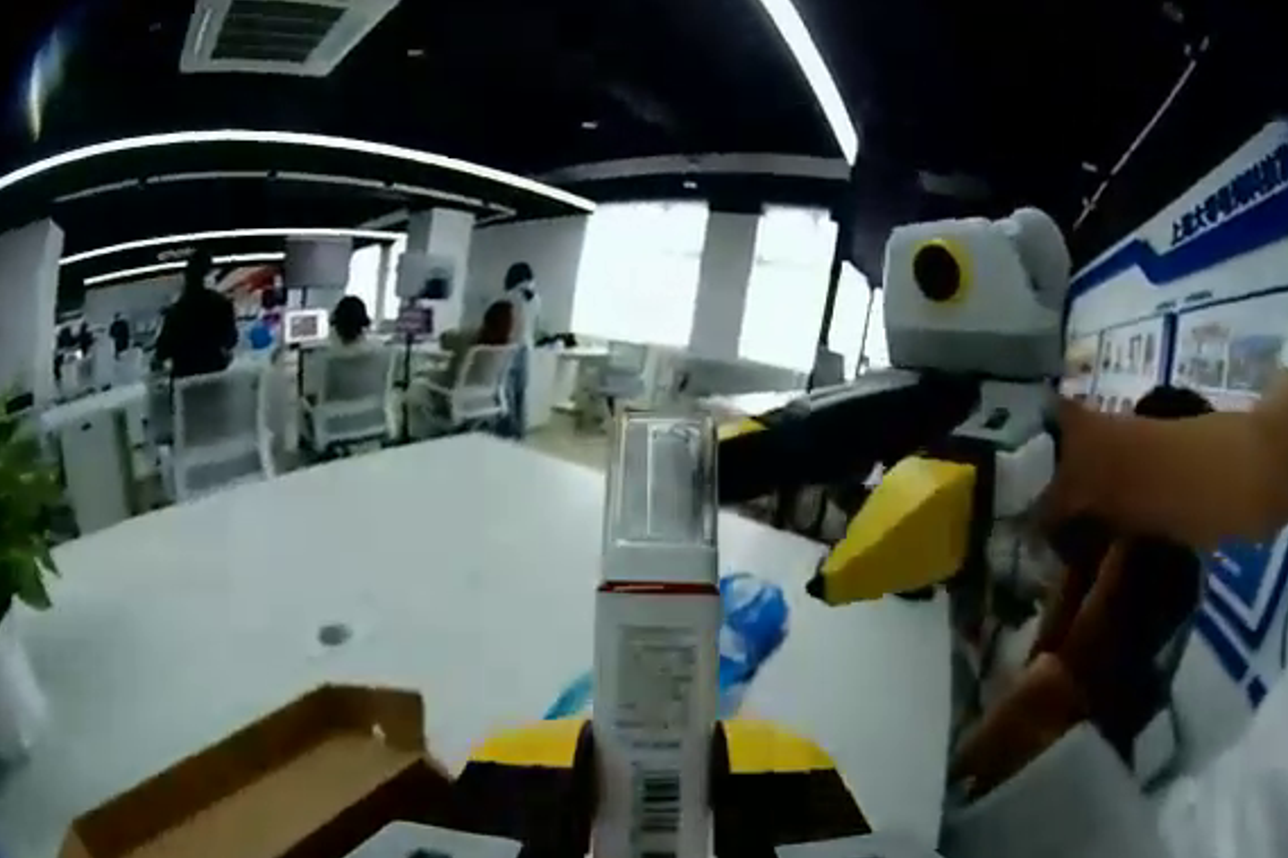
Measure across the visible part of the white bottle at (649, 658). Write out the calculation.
Physical size: about 2.5 cm
Edge pixels: (593, 656), (716, 661)
Size in the image = sqrt((716 - 593)^2 + (661 - 656)^2) = 123 px
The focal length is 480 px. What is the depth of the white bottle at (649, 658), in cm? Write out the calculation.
Distance from the camera = focal length * physical size / size in the image = 480 * 2.5 / 123 = 9.8 cm
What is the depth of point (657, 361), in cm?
514.1
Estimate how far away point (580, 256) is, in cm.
546.4
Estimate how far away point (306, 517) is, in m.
0.639
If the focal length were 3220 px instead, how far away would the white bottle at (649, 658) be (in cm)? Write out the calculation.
Distance from the camera = focal length * physical size / size in the image = 3220 * 2.5 / 123 = 65.4 cm
